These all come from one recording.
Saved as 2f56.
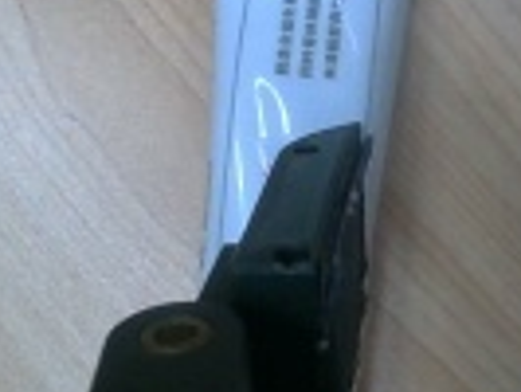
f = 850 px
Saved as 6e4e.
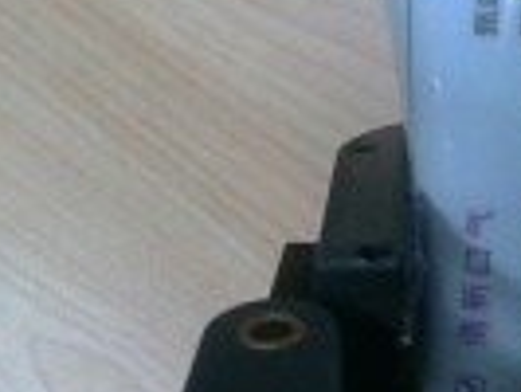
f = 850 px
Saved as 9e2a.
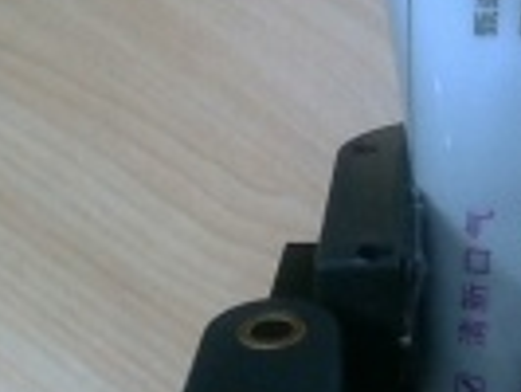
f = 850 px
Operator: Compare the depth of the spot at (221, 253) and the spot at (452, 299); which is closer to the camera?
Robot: The spot at (452, 299)
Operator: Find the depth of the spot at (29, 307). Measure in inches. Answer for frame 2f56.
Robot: 7.1 inches
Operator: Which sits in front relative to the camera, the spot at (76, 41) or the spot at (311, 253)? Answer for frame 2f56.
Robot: The spot at (311, 253)
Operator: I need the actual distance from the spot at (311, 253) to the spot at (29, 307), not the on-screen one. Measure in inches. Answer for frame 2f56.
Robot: 4.6 inches
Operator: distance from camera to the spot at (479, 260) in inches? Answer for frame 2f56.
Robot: 6.5 inches
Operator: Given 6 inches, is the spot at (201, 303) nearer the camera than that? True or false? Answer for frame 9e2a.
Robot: False
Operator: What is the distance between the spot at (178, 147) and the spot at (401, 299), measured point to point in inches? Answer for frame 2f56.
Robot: 2.1 inches
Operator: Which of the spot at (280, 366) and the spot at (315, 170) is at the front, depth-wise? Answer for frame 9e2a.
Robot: The spot at (280, 366)
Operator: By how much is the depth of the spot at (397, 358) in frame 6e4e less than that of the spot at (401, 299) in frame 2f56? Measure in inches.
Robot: 3.6 inches
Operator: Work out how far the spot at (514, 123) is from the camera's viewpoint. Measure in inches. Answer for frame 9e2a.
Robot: 3.0 inches
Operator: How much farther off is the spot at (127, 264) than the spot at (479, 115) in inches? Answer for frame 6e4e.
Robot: 6.3 inches
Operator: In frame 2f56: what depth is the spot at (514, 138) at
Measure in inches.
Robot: 6.5 inches
